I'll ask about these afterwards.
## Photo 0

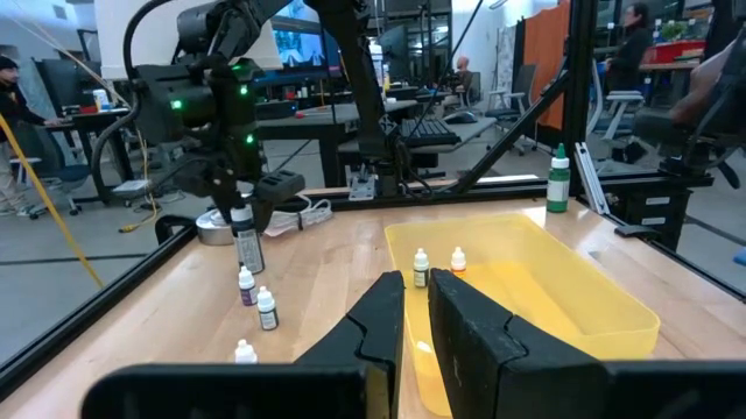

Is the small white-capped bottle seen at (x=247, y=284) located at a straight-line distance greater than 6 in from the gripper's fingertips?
yes
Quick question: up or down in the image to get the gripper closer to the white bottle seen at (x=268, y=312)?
down
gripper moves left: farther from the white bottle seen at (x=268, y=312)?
no
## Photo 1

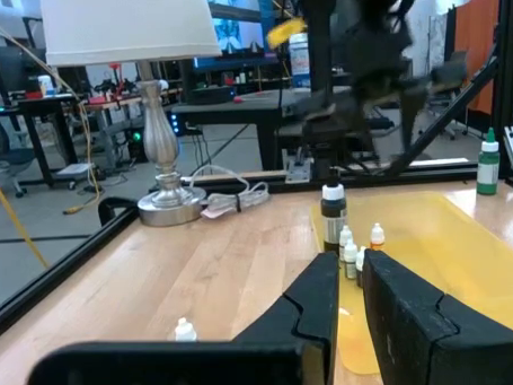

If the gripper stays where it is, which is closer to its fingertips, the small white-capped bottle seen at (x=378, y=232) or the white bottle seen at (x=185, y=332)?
white bottle
